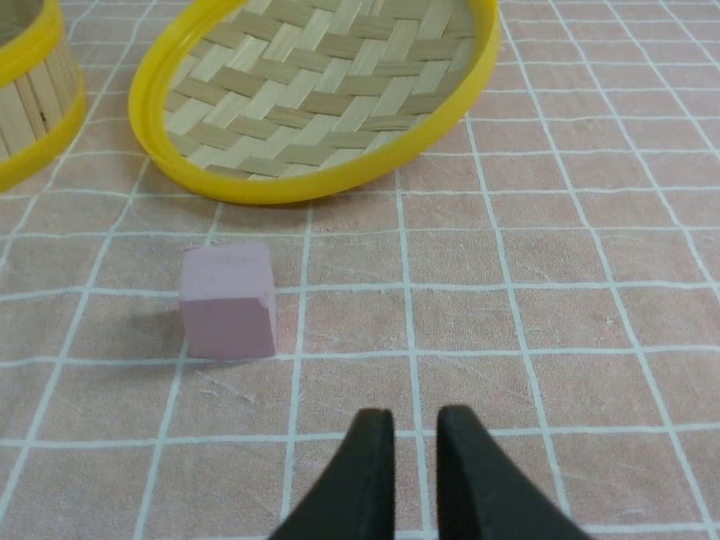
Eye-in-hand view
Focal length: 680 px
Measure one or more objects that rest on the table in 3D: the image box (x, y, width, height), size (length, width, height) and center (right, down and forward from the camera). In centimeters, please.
1. pink cube: [179, 242, 97, 118], [3.6, 3.2, 3.5], [-5.1, 1.5, 28.1] cm

